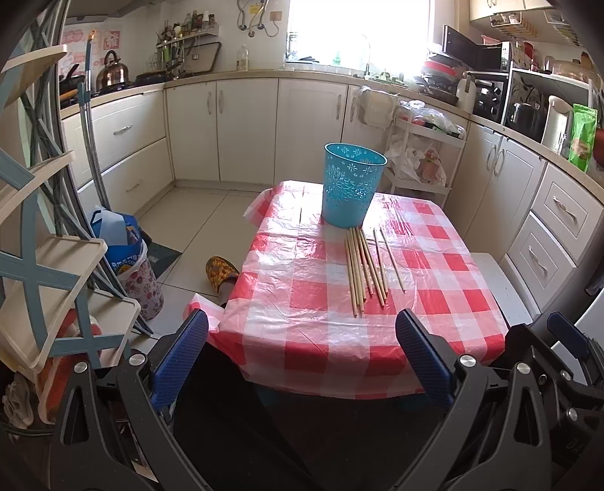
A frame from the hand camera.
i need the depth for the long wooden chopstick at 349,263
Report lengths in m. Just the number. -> 0.414
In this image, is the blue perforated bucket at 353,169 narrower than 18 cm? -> Yep.
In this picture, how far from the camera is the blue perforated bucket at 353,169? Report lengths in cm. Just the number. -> 40.8
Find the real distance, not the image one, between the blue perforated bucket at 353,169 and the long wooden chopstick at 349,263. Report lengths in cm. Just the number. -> 17.3
